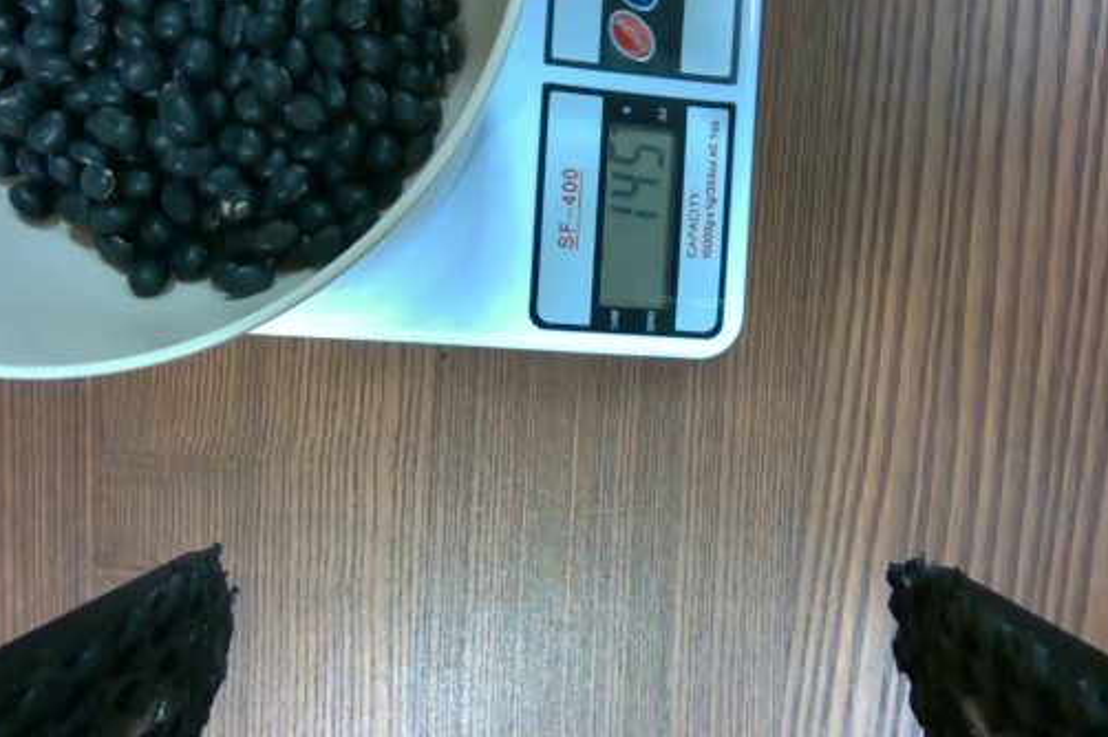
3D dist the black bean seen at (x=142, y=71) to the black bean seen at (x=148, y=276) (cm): 5
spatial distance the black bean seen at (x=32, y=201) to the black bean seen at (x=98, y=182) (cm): 2
